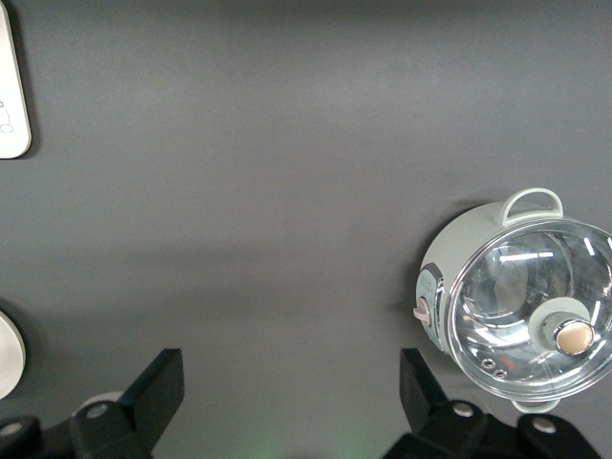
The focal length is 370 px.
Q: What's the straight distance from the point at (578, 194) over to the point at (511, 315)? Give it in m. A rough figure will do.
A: roughly 0.21 m
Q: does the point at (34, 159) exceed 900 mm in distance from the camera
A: nope
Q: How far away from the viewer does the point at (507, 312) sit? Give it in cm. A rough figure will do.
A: roughly 52 cm
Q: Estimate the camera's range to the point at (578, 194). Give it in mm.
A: roughly 547 mm
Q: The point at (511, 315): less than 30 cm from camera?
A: nope
